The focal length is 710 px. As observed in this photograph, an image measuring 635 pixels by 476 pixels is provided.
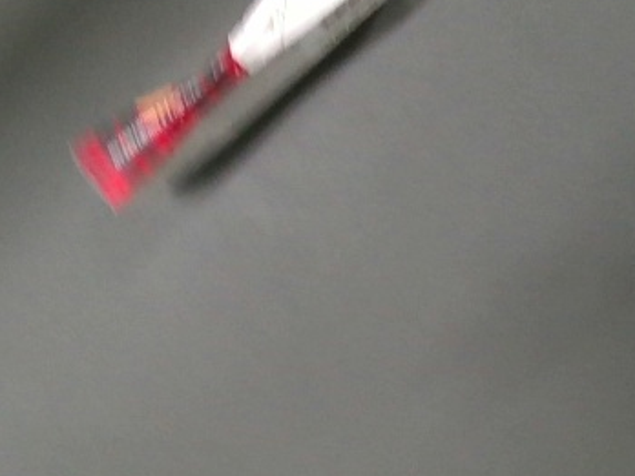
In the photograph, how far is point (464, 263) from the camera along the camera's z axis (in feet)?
1.642

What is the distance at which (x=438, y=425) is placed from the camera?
519 millimetres

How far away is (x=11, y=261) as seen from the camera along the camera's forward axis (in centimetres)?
56.1

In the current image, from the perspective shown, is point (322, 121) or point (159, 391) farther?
point (159, 391)

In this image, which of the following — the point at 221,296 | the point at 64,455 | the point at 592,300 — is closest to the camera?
the point at 592,300

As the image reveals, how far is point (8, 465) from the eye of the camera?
0.586 meters

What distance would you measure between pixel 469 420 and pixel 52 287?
0.336m

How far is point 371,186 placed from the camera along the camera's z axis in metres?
0.506

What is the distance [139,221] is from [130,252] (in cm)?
2.5

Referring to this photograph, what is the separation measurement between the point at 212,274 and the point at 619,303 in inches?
11.62

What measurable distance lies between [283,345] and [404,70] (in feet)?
0.715

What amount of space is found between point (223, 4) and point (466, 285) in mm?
262

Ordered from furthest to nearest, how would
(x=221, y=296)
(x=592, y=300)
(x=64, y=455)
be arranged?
(x=64, y=455) → (x=221, y=296) → (x=592, y=300)

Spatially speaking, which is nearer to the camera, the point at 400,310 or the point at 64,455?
the point at 400,310

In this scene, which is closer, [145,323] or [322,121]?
[322,121]

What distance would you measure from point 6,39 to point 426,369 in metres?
0.394

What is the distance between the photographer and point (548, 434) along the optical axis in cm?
50.5

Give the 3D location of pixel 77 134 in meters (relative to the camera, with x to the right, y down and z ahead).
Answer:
(-0.178, -0.077, 0.539)

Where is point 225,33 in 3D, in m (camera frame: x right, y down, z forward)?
(-0.064, -0.144, 0.511)

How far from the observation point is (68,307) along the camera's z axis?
558 millimetres

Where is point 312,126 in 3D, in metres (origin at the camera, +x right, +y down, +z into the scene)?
(-0.003, -0.079, 0.508)

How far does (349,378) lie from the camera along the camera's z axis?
0.526 meters

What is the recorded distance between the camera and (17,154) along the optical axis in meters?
0.549
